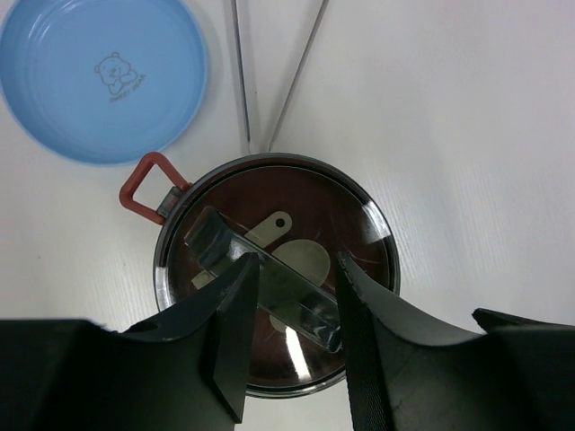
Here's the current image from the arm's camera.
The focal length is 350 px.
Q: Guess how far the point at (123, 46) is from the lens.
A: I'd say 14.2 inches.
Q: quick q: the point at (116, 307) farther from cam than the point at (277, 156)?
A: Yes
Q: Tell me which of the point at (229, 379) and the point at (353, 78) sits nearer to the lens.
A: The point at (229, 379) is nearer.
Q: What is the depth value of the point at (453, 37)?
A: 15.4 inches, roughly.
Q: camera to the point at (559, 233) distance pls
A: Roughly 16.0 inches.
Q: how far apart the point at (277, 156) and the point at (353, 78)
A: That's roughly 9.0 inches.
